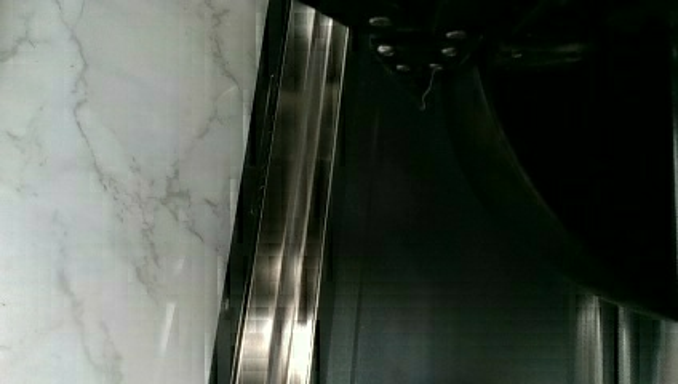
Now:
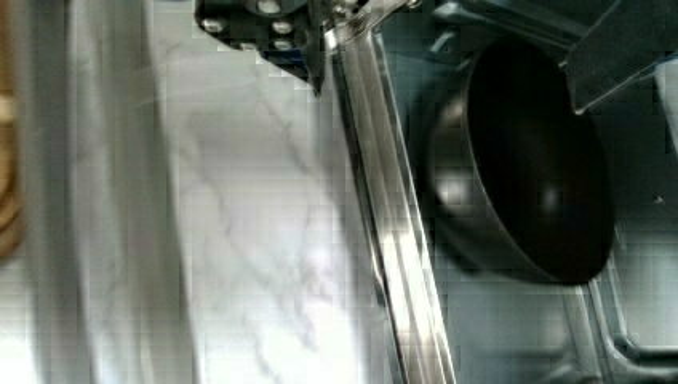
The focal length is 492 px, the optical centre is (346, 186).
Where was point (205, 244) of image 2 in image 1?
[41, 109]
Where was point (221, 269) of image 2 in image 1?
[52, 145]
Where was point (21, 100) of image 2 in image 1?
out of view
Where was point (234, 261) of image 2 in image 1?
[74, 142]
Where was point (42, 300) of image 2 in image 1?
out of view
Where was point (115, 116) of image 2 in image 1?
out of view
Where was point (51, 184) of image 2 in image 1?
out of view
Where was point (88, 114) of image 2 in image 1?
out of view
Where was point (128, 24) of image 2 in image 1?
out of view
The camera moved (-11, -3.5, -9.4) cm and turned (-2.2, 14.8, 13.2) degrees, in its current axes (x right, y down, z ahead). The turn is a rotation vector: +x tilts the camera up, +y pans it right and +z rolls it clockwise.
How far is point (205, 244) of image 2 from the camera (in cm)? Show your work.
In image 1: (41, 109)
Lens distortion: small
Corrected for the turn = (41, 109) rotated by (2.2, -14.8, -13.2) degrees = (-191, 175)
Parallax in x = -191 - 205 = -396 px
Pixels from centre = -191 - 346 = -537 px
Depth = (focal length * move right - pixels from centre * move ahead) / parallax = (492 * (-11) - (-537) * (-9.4)) / (-396) = (-5412 - 5047.8) / (-396) = -10459.8 / (-396) = 26.4 cm
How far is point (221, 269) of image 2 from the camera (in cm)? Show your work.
In image 1: (52, 145)
Lens distortion: small
Corrected for the turn = (52, 145) rotated by (2.2, -14.8, -13.2) degrees = (-162, 215)
Parallax in x = -162 - 221 = -383 px
Pixels from centre = -162 - 346 = -508 px
Depth = (focal length * move right - pixels from centre * move ahead) / parallax = (492 * (-11) - (-508) * (-9.4)) / (-383) = (-5412 - 4775.2) / (-383) = -10187.2 / (-383) = 26.6 cm
